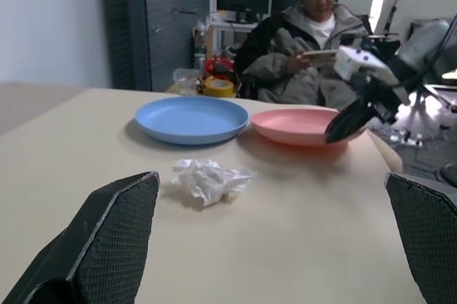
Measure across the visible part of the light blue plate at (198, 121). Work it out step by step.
Physical span ≈ 18.7 cm
Edge pixels: (137, 121), (247, 121)
Span in pixels = 247 - 137 = 110 px
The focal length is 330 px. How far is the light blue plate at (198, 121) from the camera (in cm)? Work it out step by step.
Distance = focal length * physical span / span in pixels = 330 * 18.7 / 110 = 56.1 cm
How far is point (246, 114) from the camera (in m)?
0.560
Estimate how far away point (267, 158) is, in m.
0.468
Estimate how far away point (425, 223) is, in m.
0.082
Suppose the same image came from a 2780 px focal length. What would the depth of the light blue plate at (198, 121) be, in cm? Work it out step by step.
Distance = focal length * physical span / span in pixels = 2780 * 18.7 / 110 = 472.6 cm
